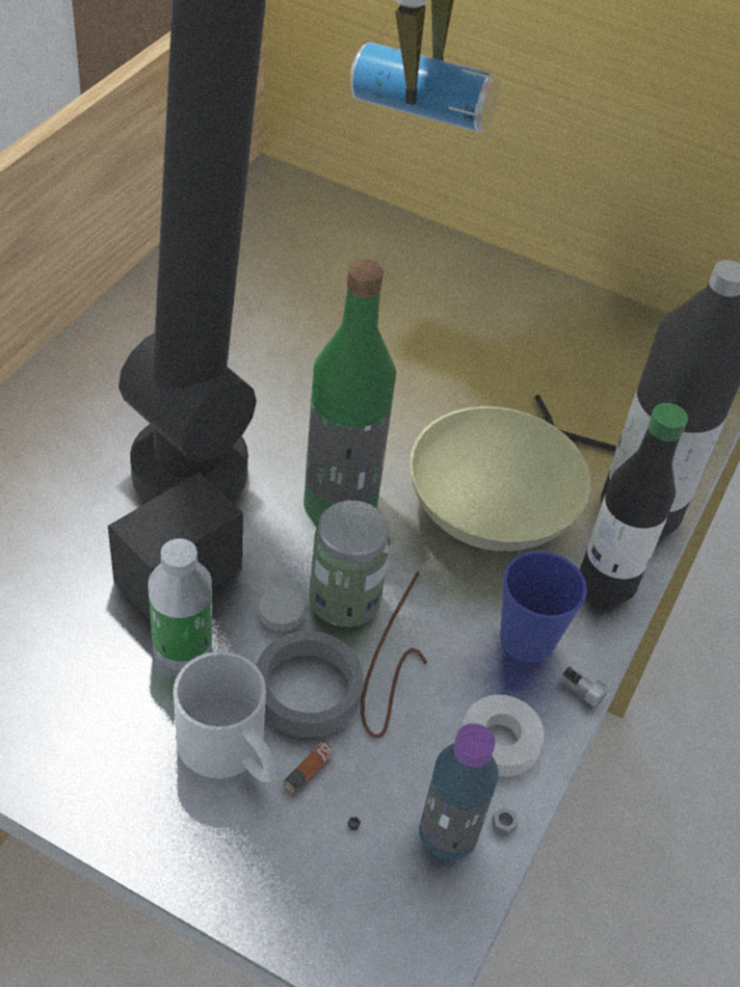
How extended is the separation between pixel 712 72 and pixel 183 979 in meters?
1.353

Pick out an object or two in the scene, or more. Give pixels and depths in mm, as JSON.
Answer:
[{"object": "jar", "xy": [349, 563], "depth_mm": 1112}]

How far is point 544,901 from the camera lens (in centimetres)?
187.9

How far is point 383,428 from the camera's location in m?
1.170

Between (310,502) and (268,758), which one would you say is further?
(310,502)

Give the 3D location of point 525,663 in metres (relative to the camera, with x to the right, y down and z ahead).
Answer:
(0.145, 0.159, 1.174)

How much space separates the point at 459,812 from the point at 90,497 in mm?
513

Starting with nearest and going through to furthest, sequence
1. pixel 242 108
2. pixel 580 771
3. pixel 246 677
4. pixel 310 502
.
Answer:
pixel 242 108 → pixel 246 677 → pixel 310 502 → pixel 580 771

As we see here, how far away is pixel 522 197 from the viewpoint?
1.527m

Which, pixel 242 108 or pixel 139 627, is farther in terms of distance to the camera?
pixel 139 627

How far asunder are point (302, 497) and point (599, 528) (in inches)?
12.02

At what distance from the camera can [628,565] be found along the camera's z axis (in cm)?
118.5

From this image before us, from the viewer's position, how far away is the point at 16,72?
3236mm

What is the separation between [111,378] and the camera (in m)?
1.375

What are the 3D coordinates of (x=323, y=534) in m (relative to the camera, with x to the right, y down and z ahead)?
(-0.041, 0.036, 1.110)

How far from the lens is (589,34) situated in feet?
4.431

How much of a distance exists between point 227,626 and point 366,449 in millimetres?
210

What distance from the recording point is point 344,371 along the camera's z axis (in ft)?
3.645
